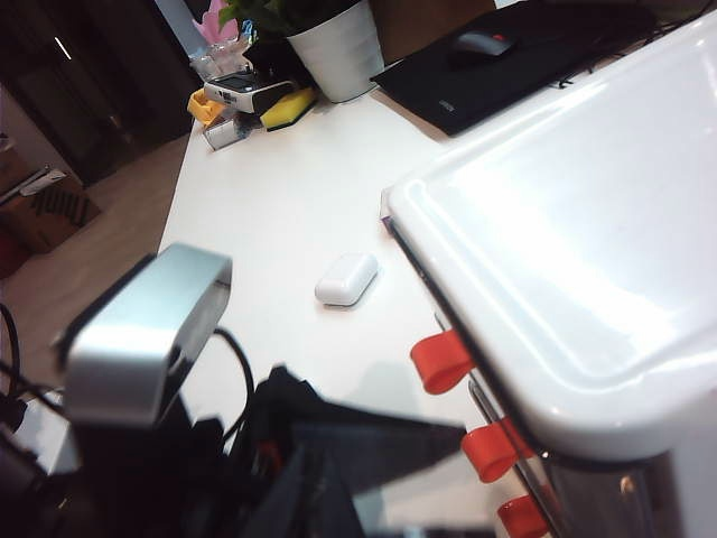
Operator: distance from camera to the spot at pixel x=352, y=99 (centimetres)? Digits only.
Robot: 93.0
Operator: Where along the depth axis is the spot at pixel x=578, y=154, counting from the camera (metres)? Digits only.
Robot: 0.158
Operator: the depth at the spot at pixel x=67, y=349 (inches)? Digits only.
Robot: 5.3
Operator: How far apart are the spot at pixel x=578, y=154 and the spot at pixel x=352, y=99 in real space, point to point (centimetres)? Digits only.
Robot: 82.4
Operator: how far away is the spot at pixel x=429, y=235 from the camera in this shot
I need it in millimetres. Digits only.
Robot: 156
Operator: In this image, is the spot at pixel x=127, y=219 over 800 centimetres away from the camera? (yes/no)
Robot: No
